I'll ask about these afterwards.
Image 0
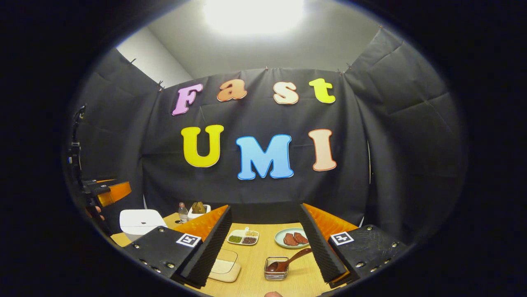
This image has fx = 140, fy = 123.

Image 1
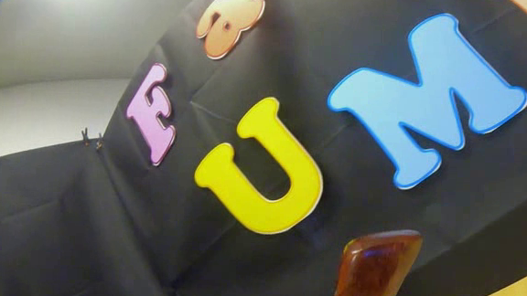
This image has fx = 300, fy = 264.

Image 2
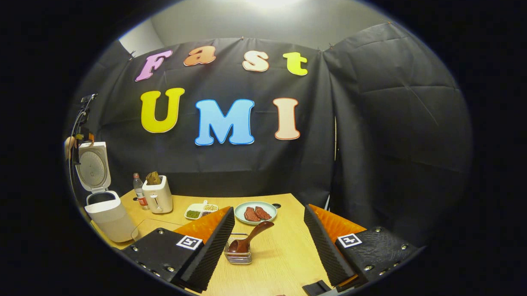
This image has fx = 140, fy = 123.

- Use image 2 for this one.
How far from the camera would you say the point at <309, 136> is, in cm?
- 89.3 centimetres.
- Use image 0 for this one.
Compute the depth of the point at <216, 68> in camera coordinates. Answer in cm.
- 236.5 centimetres.
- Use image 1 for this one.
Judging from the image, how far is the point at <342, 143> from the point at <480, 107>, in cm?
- 32.9 centimetres.
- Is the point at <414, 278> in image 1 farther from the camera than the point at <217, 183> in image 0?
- Nope.
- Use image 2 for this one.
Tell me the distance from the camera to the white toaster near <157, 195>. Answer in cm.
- 45.9 centimetres.
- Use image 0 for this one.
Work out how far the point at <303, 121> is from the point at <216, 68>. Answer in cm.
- 282.5 centimetres.
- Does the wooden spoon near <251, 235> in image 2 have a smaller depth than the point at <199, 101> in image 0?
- Yep.
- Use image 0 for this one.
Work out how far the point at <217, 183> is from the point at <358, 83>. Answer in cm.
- 139.6 centimetres.
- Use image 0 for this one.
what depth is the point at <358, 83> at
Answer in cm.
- 74.7 centimetres.
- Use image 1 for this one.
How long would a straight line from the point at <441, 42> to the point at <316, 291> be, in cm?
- 79.8 centimetres.
